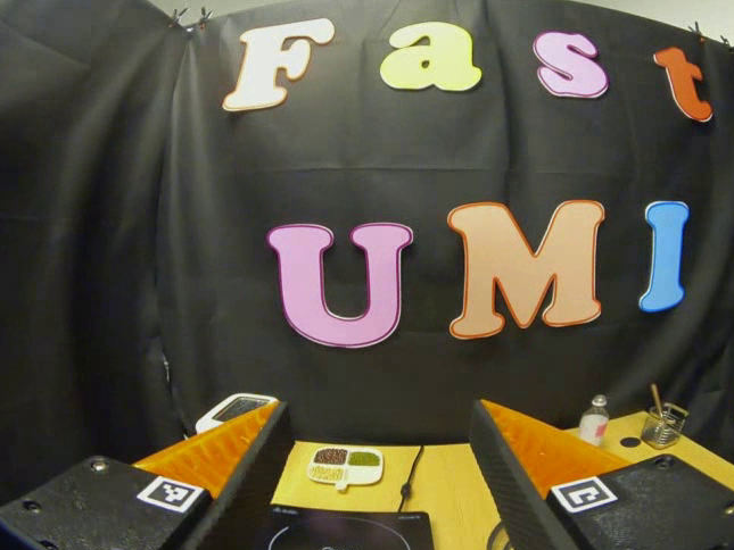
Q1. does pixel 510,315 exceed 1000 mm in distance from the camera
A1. No.

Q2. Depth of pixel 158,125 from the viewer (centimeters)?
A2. Approximately 72.8 cm.

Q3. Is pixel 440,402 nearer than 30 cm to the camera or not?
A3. No.

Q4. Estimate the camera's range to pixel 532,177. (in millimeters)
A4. Approximately 650 mm.

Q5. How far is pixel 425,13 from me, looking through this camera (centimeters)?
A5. Approximately 65.1 cm.

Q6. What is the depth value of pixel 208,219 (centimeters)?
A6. Approximately 76.3 cm.

